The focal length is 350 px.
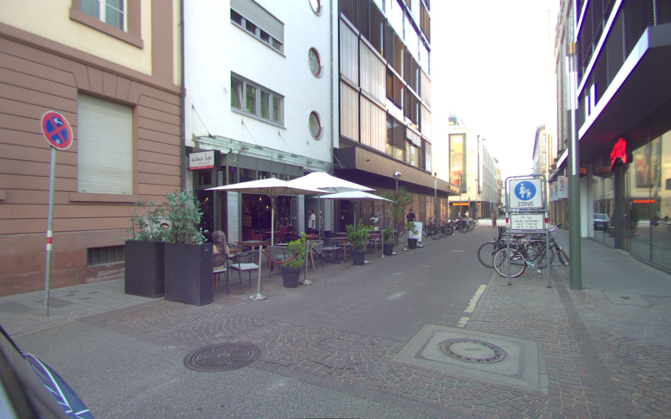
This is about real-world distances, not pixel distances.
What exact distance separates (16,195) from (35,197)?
29cm

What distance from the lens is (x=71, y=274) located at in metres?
7.19

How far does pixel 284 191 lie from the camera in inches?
401

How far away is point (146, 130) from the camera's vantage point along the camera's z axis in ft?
28.6

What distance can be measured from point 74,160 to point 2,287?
2647 mm

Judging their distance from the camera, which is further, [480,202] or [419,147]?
[480,202]

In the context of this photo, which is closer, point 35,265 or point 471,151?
point 35,265

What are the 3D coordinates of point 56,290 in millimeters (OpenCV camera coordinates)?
(-5326, 1559, 6792)

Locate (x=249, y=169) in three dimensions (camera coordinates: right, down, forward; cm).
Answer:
(-281, -132, 1215)

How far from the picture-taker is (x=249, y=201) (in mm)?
19525

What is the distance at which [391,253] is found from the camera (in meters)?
12.8

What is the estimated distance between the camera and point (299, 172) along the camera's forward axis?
14855 mm

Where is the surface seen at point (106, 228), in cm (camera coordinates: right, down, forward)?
(-508, 44, 790)

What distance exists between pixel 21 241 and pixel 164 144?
3746mm

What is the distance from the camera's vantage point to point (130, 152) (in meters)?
8.60

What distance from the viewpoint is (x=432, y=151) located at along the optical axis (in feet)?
116

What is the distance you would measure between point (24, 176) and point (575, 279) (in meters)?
10.4

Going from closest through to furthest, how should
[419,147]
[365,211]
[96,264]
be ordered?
[96,264], [365,211], [419,147]

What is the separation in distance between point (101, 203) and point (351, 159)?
439 inches

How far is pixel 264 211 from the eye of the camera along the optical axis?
18.5 meters

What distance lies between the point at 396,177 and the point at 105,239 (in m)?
13.8

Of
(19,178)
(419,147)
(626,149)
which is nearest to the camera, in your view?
(19,178)

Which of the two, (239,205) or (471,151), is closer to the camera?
(239,205)
